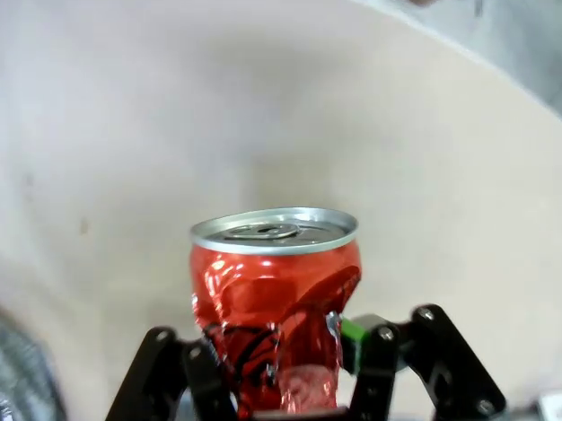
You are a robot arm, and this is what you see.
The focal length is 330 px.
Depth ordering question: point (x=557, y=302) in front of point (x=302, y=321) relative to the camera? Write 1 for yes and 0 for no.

0

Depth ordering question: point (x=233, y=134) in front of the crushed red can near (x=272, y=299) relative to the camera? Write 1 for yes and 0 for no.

0

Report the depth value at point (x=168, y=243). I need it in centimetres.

20

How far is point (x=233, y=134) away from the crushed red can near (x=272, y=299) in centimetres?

11

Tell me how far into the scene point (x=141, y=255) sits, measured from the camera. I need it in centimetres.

20

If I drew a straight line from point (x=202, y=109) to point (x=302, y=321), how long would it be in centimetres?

13

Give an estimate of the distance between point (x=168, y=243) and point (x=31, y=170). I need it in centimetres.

11

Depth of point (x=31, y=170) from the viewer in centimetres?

18

